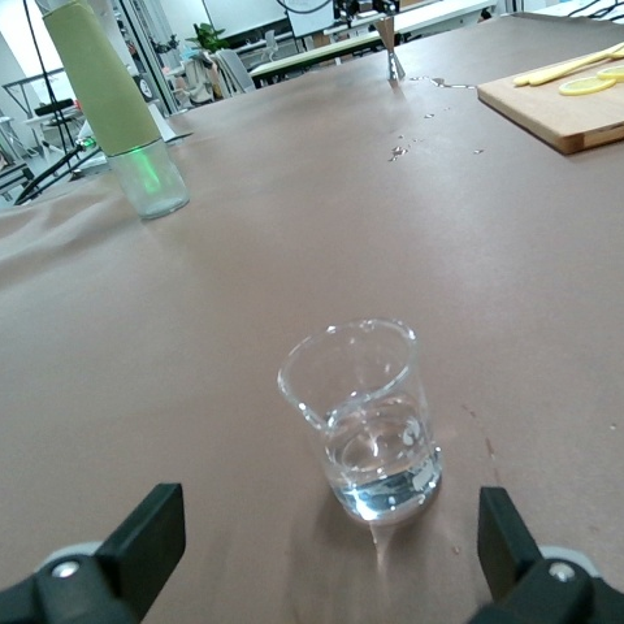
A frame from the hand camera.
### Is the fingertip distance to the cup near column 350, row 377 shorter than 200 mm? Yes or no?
Yes

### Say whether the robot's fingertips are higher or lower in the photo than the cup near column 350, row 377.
Lower

